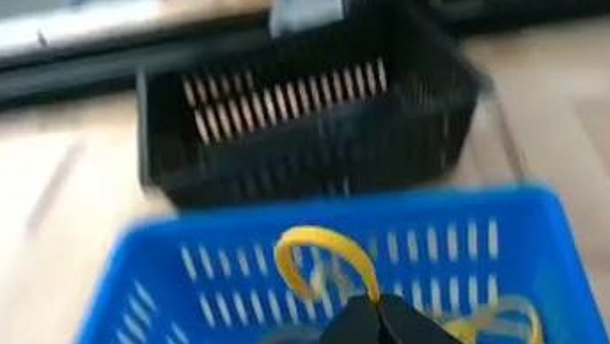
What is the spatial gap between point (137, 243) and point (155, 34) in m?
0.295

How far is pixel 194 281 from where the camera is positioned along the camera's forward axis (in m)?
0.218

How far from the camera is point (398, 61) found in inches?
13.47

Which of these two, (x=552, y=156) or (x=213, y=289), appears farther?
(x=552, y=156)

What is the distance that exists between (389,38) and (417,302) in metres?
0.177

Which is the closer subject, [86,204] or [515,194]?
[515,194]

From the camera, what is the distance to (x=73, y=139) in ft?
1.265

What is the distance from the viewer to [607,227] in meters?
0.242

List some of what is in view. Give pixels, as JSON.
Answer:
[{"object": "blue basket", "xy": [320, 291]}]

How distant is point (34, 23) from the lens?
557mm

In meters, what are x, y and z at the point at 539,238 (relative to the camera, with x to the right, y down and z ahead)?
(0.076, 0.022, 0.181)

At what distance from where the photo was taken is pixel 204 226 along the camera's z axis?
20.6 cm

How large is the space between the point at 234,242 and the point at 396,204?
0.195ft

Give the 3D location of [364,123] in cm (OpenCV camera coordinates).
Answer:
(2.6, -2.0, 24.8)

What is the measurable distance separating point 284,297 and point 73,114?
0.260 meters

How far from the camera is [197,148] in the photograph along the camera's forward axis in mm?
338

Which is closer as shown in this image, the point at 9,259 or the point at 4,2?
the point at 9,259

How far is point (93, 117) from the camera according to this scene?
40.4cm
